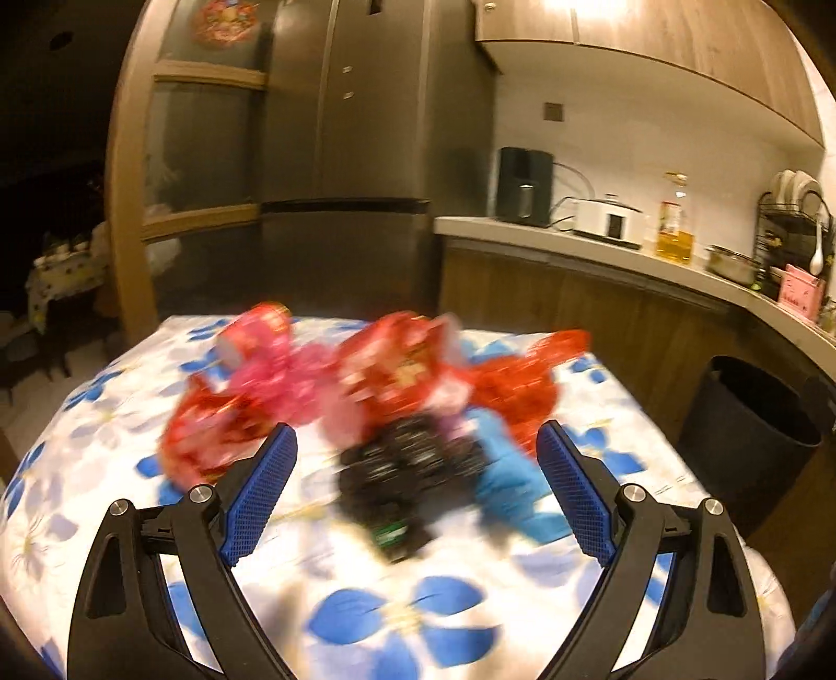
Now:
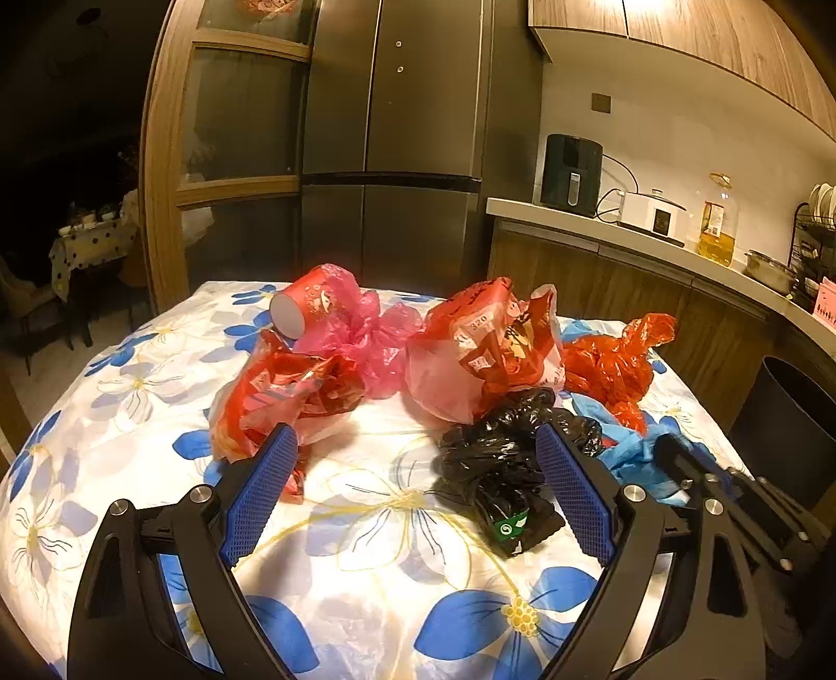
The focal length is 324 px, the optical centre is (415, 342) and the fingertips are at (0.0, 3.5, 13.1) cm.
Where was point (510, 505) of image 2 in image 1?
[389, 517]
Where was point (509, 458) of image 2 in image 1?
[385, 477]
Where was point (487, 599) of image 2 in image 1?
[368, 598]
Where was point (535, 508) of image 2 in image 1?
[407, 521]
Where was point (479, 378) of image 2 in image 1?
[366, 407]
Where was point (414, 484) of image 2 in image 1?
[318, 498]
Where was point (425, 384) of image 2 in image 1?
[332, 411]
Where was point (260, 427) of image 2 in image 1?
[192, 451]
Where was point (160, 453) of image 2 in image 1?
[124, 474]
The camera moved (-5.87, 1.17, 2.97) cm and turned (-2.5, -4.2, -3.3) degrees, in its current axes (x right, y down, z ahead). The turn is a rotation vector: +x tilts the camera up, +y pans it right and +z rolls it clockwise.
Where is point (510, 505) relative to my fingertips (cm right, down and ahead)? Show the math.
In image 1: (389, 517)
Lens distortion: too large to triangulate
Depth: about 14.1 cm
Right of the camera: about 4.7 cm
Down from the camera: about 8.1 cm
From the fingertips = (right, down, depth) - fingertips = (4.7, 8.1, 14.1) - (0.0, 3.5, 13.1) = (4.7, 4.6, 1.0) cm
Between the fingers? no
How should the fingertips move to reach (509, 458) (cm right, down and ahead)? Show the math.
In image 1: (385, 477)
Lens distortion: too large to triangulate
Depth: about 14.7 cm
Right of the camera: about 4.6 cm
Down from the camera: about 5.7 cm
From the fingertips = (right, down, depth) - fingertips = (4.6, 5.7, 14.7) - (0.0, 3.5, 13.1) = (4.6, 2.2, 1.6) cm
Between the fingers? no
